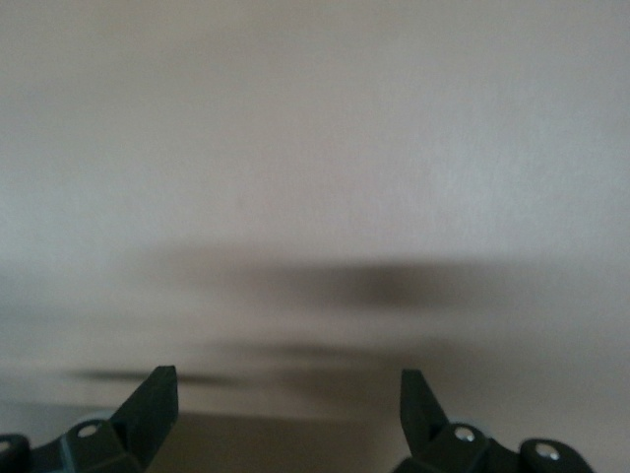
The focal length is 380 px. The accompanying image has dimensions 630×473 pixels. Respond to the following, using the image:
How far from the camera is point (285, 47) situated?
26.3cm

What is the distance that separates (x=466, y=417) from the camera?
23.2cm

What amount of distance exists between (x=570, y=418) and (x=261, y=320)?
0.649ft

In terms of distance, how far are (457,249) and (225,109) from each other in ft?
0.619

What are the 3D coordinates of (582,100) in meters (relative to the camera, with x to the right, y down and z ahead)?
(0.147, -0.076, 0.209)

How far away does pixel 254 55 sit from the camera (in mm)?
271

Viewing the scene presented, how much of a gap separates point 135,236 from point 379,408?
0.745 feet

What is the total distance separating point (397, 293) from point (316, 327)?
0.060 metres

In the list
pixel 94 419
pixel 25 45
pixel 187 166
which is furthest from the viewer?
pixel 25 45

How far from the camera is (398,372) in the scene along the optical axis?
0.801 ft

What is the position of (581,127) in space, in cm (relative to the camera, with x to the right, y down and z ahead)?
(14.6, -6.1, 20.9)

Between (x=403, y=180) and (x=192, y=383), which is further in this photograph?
(x=192, y=383)

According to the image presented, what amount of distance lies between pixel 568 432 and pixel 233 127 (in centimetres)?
28.6

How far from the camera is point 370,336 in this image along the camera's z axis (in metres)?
0.249

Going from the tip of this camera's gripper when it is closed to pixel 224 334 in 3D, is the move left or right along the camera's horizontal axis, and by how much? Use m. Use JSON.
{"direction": "left", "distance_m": 0.058}

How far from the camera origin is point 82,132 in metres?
0.323

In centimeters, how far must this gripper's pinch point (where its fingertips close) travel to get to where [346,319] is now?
9.5

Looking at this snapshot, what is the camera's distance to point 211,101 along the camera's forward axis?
28.3cm

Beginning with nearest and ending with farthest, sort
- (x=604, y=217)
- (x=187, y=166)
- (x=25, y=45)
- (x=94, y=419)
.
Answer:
(x=604, y=217)
(x=187, y=166)
(x=94, y=419)
(x=25, y=45)

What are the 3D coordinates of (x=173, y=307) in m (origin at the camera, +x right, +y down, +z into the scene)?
(-0.112, 0.055, 0.297)

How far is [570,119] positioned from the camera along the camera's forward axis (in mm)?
211

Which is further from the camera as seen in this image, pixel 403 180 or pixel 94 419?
pixel 94 419

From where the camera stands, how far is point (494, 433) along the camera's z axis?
22.7cm

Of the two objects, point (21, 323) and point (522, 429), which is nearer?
point (522, 429)

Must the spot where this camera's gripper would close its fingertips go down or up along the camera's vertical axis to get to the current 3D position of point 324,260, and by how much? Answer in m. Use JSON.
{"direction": "up", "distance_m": 0.045}

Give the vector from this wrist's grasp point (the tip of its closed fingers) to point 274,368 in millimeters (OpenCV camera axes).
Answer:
(-20, 33, 108)

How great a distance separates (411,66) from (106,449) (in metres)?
0.242
